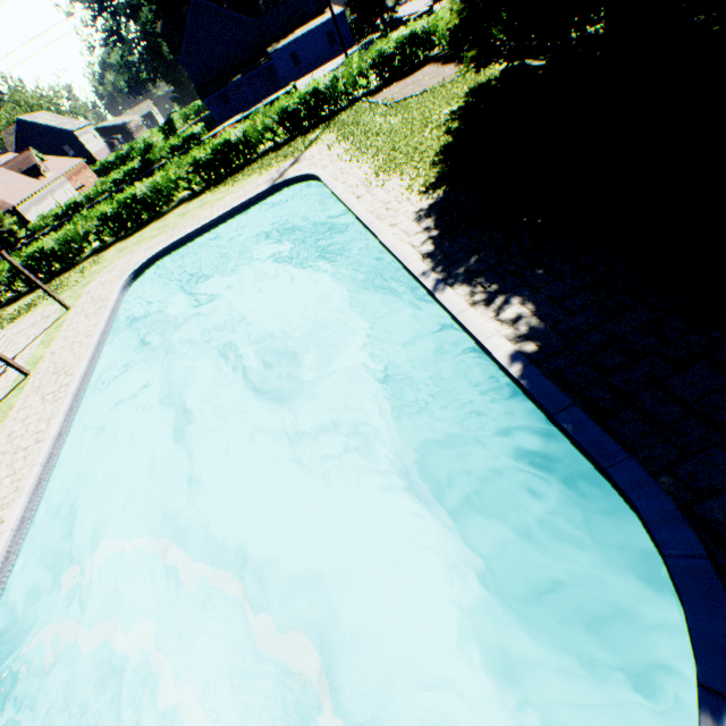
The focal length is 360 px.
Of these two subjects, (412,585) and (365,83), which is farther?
(365,83)

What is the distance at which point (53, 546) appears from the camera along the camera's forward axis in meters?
7.97

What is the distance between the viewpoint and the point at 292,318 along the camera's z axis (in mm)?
13719

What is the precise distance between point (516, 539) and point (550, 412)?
7.88ft

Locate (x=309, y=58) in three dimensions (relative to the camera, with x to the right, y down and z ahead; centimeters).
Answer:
(-667, -3768, 4491)

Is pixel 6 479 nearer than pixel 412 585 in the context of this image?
No

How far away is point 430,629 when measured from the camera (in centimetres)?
533

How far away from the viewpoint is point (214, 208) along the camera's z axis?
1844 centimetres

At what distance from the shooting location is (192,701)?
5.21 metres

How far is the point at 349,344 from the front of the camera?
36.3ft

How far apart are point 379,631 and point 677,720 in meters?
3.54

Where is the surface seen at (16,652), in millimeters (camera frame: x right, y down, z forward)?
(-6202, 5187, 6496)

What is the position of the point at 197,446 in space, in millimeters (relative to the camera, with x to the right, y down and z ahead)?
(-4820, 2435, 10602)

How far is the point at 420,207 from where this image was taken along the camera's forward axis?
32.0ft

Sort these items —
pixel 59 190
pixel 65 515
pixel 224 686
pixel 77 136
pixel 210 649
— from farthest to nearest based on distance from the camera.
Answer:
1. pixel 77 136
2. pixel 59 190
3. pixel 65 515
4. pixel 210 649
5. pixel 224 686

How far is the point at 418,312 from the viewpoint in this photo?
32.8 feet

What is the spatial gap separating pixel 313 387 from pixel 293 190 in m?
11.3

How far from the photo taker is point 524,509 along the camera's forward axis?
5.92 m

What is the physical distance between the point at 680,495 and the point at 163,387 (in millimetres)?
15059

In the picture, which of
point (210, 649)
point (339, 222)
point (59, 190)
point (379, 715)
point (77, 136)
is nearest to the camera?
point (379, 715)

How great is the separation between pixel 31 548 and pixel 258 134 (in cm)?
2271

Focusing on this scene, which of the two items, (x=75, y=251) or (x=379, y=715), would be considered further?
(x=75, y=251)

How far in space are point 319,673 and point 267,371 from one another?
26.9 ft
